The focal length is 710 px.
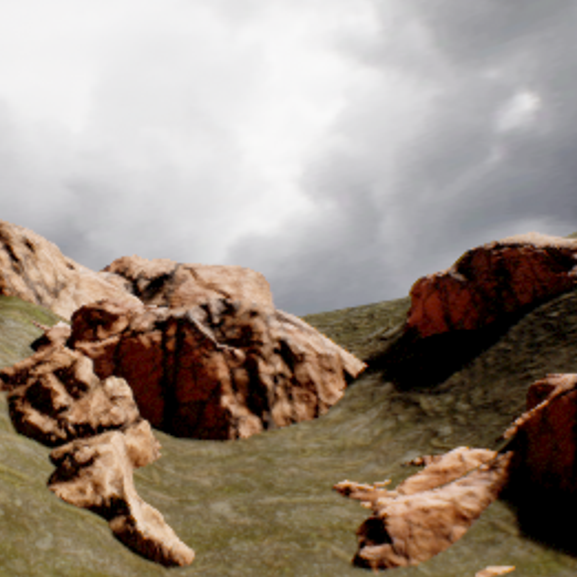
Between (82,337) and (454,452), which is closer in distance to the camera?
(454,452)

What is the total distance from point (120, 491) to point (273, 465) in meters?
6.26

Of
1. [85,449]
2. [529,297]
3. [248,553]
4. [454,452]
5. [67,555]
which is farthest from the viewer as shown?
[529,297]

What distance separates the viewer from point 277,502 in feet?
66.3

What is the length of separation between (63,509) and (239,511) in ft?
16.2

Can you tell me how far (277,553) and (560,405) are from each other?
8.11 m

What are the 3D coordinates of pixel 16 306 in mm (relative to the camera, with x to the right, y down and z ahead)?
(-18242, 1309, 44644)

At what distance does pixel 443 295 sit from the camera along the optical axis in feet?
107

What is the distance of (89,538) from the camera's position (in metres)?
16.3

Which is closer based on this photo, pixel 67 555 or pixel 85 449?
pixel 67 555

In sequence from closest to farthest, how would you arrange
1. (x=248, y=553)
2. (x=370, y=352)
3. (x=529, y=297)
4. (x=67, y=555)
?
1. (x=67, y=555)
2. (x=248, y=553)
3. (x=529, y=297)
4. (x=370, y=352)

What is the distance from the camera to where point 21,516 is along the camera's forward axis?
16.2m

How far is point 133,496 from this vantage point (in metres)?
18.7

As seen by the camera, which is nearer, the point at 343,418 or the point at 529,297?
the point at 343,418

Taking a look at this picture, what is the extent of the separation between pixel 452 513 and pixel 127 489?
815cm

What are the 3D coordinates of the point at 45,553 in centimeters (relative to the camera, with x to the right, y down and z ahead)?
(-553, 605, 1528)

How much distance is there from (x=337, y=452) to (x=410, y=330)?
12165 mm

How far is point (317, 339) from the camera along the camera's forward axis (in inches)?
1224

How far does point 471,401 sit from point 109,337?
14604mm

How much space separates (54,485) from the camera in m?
18.2

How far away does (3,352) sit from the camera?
29326mm

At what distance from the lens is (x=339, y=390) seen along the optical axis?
30.6 metres

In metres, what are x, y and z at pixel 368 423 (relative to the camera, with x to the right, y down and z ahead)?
(2.56, 4.87, 26.53)
